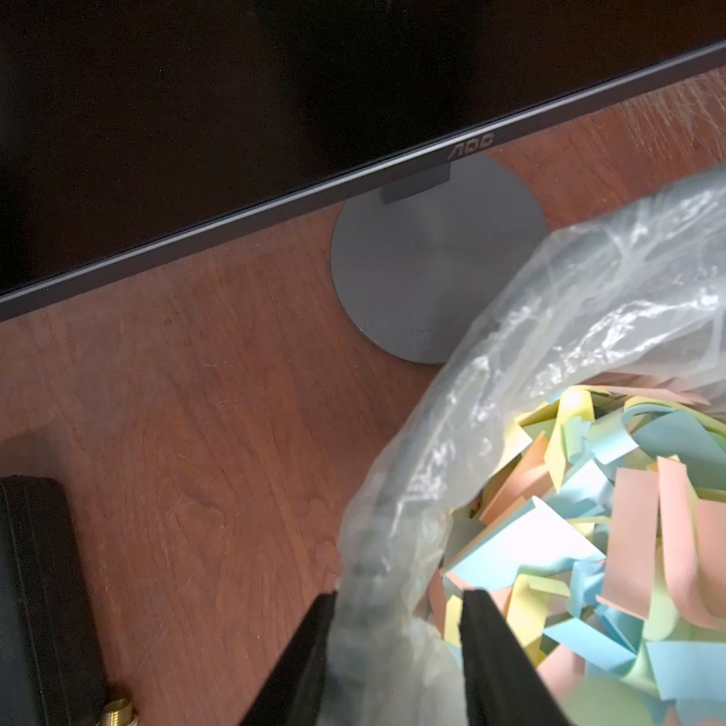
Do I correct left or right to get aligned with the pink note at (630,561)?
Right for the pink note at (630,561).
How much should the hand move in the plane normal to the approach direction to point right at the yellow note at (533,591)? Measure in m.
Move 0.056 m right and 0.079 m down.
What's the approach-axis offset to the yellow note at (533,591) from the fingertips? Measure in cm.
Approximately 5.8 cm.
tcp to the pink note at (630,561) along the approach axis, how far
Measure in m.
About 0.056 m along the axis.
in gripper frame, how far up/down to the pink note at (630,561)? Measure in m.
It's 0.058 m down.
